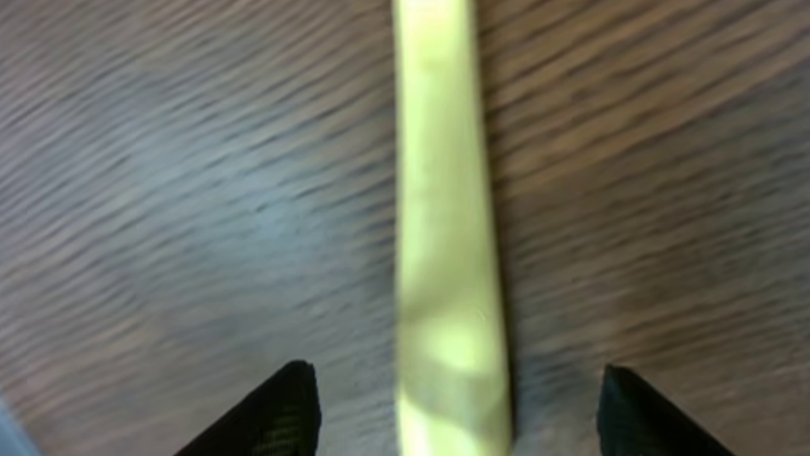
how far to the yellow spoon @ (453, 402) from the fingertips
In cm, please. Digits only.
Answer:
0.9
